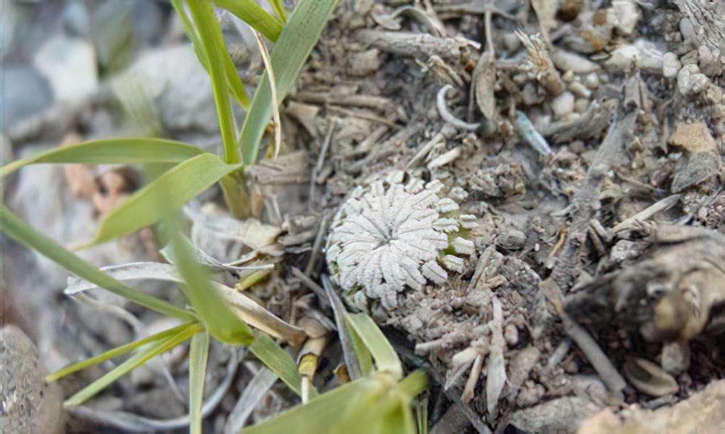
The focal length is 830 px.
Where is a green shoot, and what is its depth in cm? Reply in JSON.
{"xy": [163, 195], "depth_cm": 9.9}
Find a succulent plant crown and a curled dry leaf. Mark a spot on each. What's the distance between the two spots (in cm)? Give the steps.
Succulent plant crown: pixel (397, 239), depth ≈ 12.4 cm
Curled dry leaf: pixel (496, 359), depth ≈ 11.2 cm
Difference across the image ≈ 2.0 cm
Depth difference = 12.4 - 11.2 = 1.2 cm
Straight-line distance = √(difference across the image² + depth difference²) = √(2.0² + 1.2²) = 2.3 cm
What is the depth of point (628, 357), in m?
0.107
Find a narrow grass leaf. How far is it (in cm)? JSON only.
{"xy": [227, 294], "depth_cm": 12.6}
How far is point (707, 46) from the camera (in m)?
0.124
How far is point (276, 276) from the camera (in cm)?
13.8
